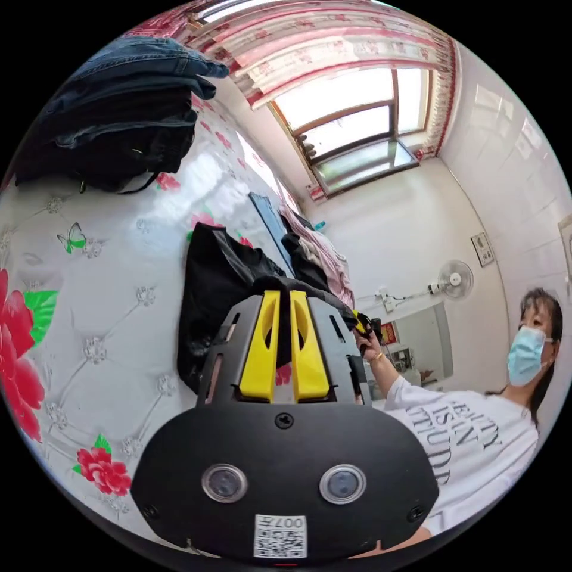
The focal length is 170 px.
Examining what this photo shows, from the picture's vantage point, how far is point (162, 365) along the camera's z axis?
0.726ft

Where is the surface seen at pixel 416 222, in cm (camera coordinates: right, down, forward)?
(201.3, -106.7, 203.6)

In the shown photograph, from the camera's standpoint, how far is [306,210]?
8.906 feet

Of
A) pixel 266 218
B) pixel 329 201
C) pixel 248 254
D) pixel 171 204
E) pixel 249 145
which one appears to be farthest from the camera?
pixel 329 201

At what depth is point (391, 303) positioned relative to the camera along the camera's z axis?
7.103 ft

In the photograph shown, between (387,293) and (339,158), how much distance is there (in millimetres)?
2284

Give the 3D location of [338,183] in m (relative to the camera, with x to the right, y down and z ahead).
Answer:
(0.855, -1.795, 2.393)

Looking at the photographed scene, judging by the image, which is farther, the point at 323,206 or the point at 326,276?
the point at 323,206

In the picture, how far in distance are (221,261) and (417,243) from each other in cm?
276.4

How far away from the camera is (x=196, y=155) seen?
19.59 inches

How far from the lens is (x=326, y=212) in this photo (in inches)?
102.34

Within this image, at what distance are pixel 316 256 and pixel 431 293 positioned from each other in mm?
2117

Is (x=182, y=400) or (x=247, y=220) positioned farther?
(x=247, y=220)

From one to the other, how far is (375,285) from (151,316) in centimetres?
256.5

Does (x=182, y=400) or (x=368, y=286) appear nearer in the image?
(x=182, y=400)

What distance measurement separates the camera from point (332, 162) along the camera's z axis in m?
2.223

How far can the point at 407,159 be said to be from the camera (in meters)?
1.909

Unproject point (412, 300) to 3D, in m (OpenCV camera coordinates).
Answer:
(1.825, 0.133, 2.059)

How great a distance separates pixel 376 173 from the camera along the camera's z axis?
2.146m

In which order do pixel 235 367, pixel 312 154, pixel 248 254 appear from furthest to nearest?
pixel 312 154
pixel 248 254
pixel 235 367

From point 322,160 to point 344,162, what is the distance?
0.414 m

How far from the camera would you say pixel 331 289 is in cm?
106.1

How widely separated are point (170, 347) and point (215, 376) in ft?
0.867
